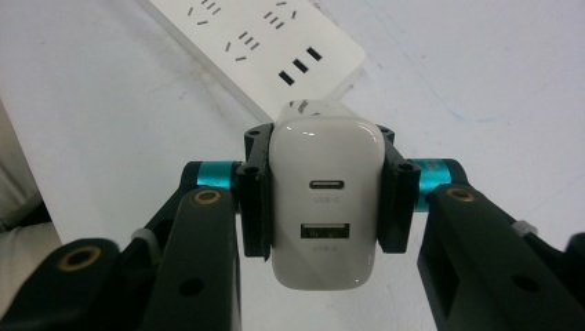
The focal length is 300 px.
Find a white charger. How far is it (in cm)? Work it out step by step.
Pixel: (326, 155)
Edge pixels: (273, 195), (378, 195)
Size in pixels = 378 - 273 = 105 px
Real size ≈ 3.3 cm
Depth = focal length * real size / size in pixels = 300 * 3.3 / 105 = 9.4 cm
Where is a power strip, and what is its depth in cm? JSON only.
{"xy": [271, 47], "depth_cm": 21.7}
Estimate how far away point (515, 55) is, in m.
0.257
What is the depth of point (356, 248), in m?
0.098
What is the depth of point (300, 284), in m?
0.102
